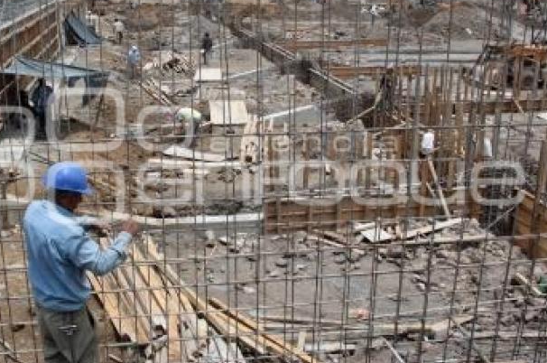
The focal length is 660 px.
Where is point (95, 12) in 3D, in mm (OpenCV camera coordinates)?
(-8075, -7670, 29133)

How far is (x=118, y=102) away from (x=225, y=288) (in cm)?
794

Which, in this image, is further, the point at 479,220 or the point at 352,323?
the point at 479,220

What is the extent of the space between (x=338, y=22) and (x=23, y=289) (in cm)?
2733

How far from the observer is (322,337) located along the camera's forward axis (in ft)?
19.7

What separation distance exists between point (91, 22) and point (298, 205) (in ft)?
62.3

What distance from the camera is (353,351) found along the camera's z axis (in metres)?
6.00

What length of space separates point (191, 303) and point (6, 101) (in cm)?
742

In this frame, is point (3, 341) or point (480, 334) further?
point (480, 334)

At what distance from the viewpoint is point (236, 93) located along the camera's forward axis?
1643 cm

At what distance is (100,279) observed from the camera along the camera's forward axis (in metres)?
6.21

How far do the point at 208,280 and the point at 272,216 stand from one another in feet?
5.13

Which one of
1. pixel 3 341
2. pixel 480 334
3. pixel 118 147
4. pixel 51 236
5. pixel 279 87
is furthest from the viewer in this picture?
pixel 279 87

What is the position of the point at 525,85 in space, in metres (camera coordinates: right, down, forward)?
(6.84, -2.62, 18.24)

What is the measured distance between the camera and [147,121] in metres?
13.5

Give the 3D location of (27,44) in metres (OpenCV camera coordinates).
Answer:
(-5.16, -2.87, 13.44)

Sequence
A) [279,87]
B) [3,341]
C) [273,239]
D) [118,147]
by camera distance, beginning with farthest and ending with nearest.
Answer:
[279,87], [118,147], [273,239], [3,341]

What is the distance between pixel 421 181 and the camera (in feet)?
29.7

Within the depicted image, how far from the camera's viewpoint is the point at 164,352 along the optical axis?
539cm

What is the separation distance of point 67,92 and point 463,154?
744cm

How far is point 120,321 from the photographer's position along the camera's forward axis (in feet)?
18.7

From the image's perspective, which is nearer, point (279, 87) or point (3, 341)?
point (3, 341)

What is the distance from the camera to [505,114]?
15.0m
